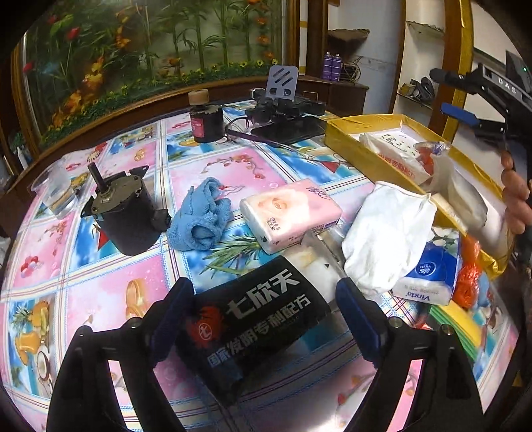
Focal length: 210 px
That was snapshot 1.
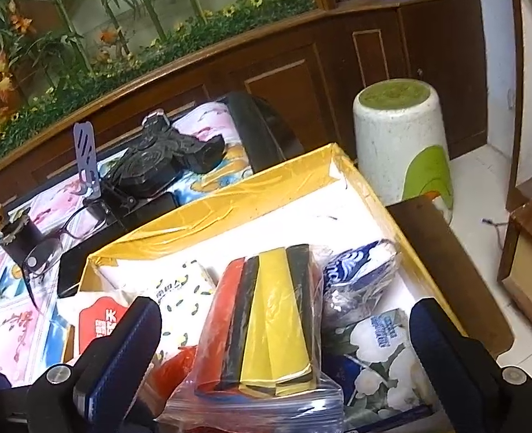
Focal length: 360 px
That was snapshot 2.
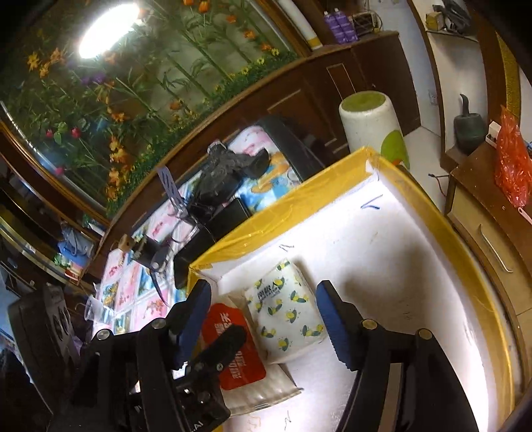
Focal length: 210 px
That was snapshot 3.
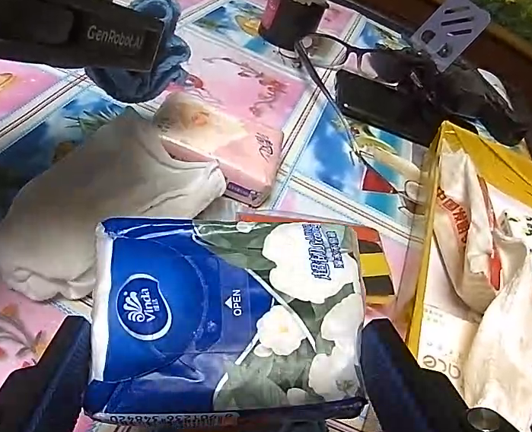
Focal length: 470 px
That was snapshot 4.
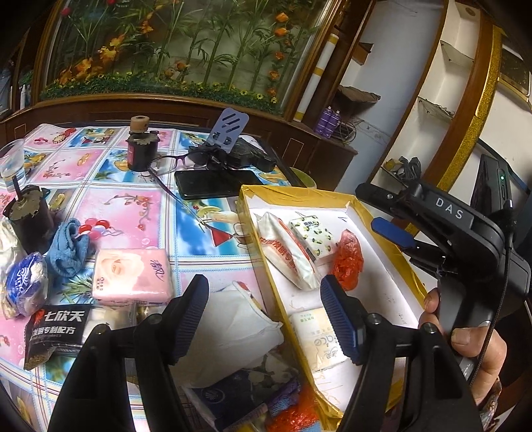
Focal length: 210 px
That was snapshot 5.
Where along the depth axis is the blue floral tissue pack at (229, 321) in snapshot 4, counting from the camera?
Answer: Looks like 113 millimetres.
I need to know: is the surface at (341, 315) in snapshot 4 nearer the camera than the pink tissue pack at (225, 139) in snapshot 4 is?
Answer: yes
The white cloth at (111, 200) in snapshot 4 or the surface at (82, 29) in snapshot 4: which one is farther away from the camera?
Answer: The white cloth at (111, 200) in snapshot 4 is farther.
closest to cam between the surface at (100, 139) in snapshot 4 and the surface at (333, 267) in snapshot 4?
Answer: The surface at (333, 267) in snapshot 4 is the nearer one.
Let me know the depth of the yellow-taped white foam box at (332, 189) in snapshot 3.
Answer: That's 179 millimetres.
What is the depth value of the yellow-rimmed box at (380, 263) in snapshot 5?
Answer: 309 millimetres, roughly.
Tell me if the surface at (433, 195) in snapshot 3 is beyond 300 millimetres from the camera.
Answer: yes
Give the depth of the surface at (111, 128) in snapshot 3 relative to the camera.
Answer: The depth is 902 millimetres.
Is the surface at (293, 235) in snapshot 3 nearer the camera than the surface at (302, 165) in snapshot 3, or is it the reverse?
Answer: The surface at (293, 235) in snapshot 3 is the nearer one.
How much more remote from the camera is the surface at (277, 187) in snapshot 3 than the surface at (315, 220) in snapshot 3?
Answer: Close to 90 millimetres.
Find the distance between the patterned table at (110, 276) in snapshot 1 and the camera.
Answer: I'd estimate 150 millimetres.
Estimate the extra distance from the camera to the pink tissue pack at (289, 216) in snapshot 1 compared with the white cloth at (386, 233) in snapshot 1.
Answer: Something like 28 millimetres.
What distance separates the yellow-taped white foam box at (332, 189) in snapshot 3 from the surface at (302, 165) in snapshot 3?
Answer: It's about 118 millimetres.
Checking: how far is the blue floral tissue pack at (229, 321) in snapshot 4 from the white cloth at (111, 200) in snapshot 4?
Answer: Around 120 millimetres.
